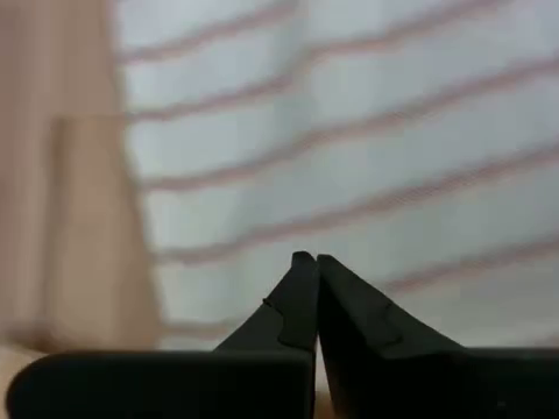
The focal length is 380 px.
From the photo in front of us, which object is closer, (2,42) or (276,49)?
(276,49)

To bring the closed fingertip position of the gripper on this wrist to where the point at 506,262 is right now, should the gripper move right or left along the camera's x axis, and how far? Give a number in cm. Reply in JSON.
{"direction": "right", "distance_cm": 7.1}

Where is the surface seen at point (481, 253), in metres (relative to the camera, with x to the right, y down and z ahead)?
(0.076, 0.016, 0.140)

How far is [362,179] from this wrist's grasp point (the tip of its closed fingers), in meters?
0.057

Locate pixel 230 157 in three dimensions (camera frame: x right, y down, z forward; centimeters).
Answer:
(-2.2, -2.3, 16.7)

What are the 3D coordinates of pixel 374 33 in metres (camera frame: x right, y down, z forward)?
(0.039, -0.072, 0.152)

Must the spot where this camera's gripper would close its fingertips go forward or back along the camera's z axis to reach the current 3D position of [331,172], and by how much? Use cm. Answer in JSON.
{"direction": "forward", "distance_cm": 4.7}

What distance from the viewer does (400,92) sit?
14.9 centimetres

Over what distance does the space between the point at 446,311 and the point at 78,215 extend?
0.171m

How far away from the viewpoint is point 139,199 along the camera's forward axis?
178mm

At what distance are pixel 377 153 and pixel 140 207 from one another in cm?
11.0

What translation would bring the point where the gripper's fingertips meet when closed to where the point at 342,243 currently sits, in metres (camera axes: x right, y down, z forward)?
(0.012, -0.004, 0.044)

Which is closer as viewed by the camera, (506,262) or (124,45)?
(506,262)

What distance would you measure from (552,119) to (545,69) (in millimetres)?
19

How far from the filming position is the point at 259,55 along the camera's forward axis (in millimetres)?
166

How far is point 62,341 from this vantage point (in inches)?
7.28

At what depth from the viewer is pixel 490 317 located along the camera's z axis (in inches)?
5.45

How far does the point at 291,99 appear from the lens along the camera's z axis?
0.161 metres

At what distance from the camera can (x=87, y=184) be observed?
186 millimetres

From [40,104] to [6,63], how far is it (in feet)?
0.107

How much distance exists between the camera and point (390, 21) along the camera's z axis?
15.1 cm

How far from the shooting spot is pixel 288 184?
0.160m

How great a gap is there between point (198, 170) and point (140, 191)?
31mm

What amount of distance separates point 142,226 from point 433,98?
0.451 feet
